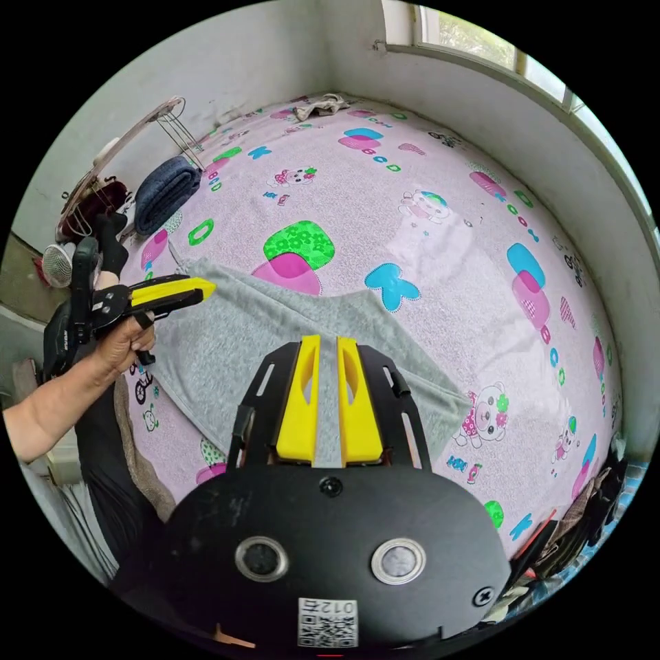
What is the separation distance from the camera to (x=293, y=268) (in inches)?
19.26

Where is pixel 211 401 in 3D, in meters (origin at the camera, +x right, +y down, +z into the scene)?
(-0.274, 0.149, 0.382)

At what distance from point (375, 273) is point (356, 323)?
0.153 meters

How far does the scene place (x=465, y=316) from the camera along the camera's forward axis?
1.397ft

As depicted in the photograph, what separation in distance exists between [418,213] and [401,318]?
1.226 ft

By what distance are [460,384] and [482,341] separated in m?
0.132

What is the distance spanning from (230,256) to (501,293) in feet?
2.708

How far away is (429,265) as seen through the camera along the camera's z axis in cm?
46.4

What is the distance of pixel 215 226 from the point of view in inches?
22.23

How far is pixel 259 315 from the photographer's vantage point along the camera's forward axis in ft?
1.400

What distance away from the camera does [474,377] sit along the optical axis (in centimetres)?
38.9

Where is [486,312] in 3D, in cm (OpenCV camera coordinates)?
(42.4, -6.5, 42.2)

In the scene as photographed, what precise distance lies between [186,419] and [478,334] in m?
0.810

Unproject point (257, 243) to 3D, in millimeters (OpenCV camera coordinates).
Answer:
(-218, -278, 519)

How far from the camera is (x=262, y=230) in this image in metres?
0.531

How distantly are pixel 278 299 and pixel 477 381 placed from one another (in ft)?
1.719

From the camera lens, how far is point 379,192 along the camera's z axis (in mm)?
538

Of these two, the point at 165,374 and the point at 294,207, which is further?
the point at 294,207

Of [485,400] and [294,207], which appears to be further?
[294,207]

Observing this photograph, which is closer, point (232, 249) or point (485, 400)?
point (485, 400)

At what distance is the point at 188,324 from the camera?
424mm
